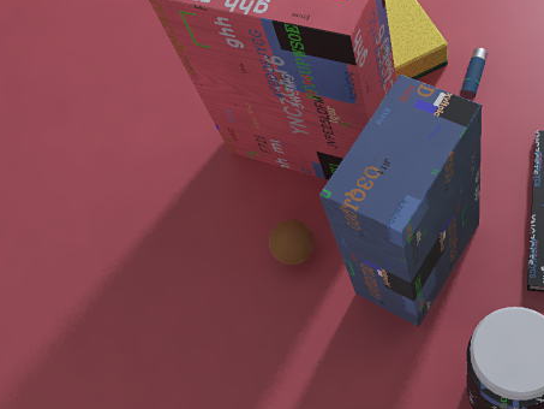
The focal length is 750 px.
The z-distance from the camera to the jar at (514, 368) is 47.6 centimeters.
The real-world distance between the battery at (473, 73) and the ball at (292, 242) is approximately 23.9 centimeters.
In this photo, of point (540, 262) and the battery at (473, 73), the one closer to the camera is point (540, 262).
